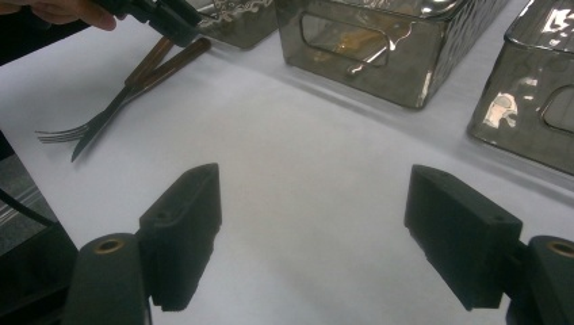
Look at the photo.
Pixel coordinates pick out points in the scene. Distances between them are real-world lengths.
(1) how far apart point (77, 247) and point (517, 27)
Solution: Roughly 31.7 cm.
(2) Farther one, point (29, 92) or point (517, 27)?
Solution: I think point (29, 92).
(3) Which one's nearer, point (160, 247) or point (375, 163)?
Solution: Pretty sure it's point (160, 247).
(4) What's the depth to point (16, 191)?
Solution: The depth is 114.5 cm.
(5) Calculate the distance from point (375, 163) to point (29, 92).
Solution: ~40.0 cm
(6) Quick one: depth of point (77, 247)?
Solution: Close to 20.7 cm.
